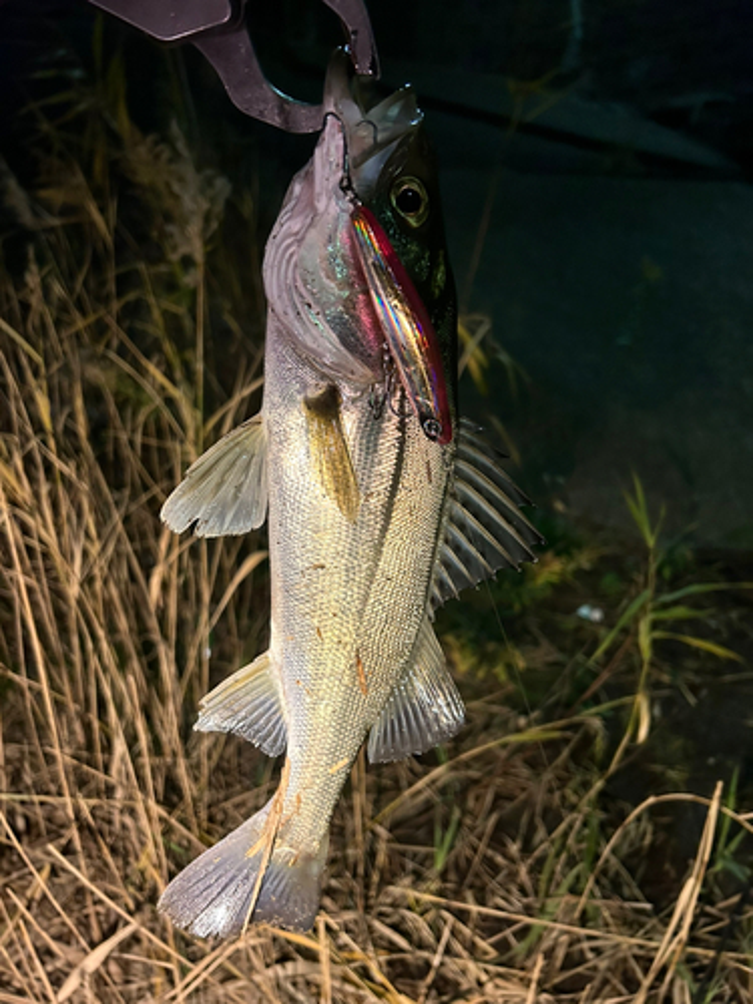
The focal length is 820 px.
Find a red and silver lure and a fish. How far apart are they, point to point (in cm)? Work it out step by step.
Red and silver lure: pixel (404, 326), depth ≈ 33.1 cm
Fish: pixel (346, 507), depth ≈ 41.4 cm
Gap across the image ≈ 7.8 cm
Depth gap = 41.4 − 33.1 = 8.3 cm
Total distance = √(gap across the image² + depth gap²) = √(7.8² + 8.3²) = 11.4 cm
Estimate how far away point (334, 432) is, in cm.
40.7
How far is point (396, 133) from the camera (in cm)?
36.2
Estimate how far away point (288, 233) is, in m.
0.389
